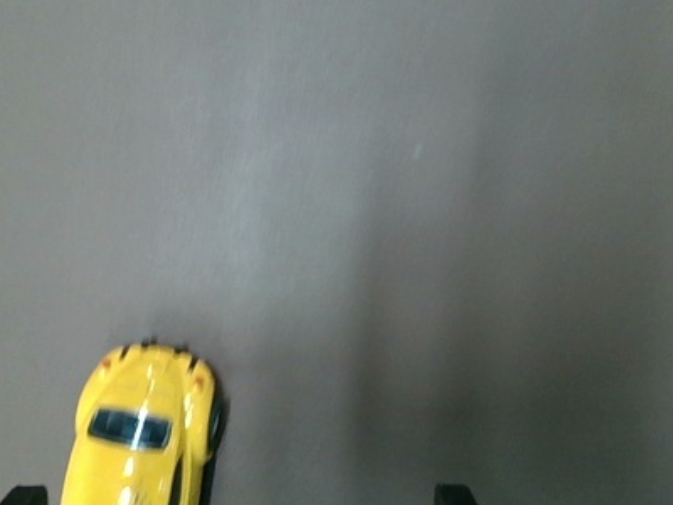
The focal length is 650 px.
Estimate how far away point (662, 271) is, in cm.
21.5
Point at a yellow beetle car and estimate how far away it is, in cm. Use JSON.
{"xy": [150, 408], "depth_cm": 20.9}
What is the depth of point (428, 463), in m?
0.227
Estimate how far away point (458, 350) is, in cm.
22.4
